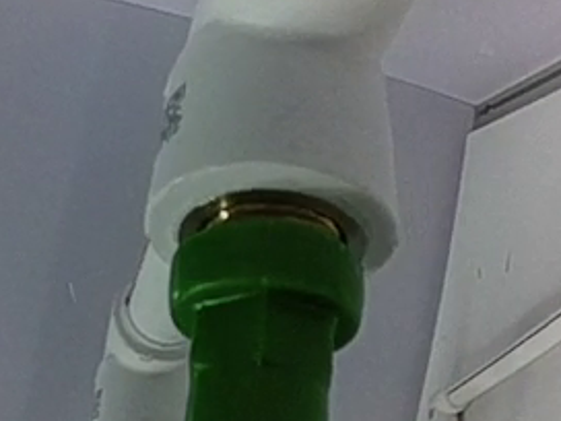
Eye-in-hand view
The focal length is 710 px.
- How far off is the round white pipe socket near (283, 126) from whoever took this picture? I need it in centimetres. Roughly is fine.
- 10 centimetres
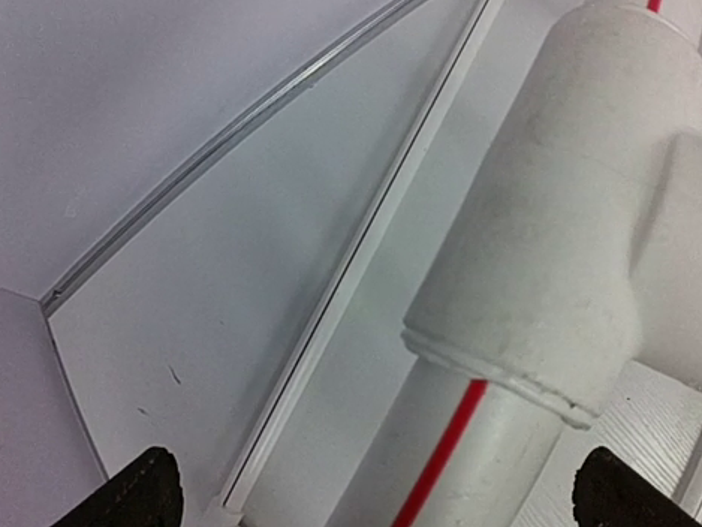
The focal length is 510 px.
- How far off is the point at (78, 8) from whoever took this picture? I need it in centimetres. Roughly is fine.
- 39 centimetres
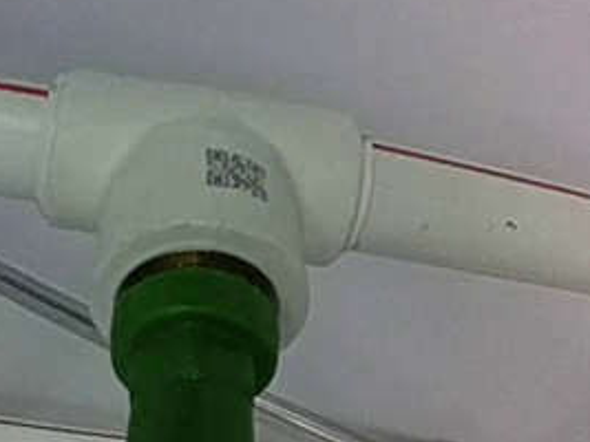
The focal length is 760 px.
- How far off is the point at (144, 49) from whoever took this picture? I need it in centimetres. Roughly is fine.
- 52 centimetres
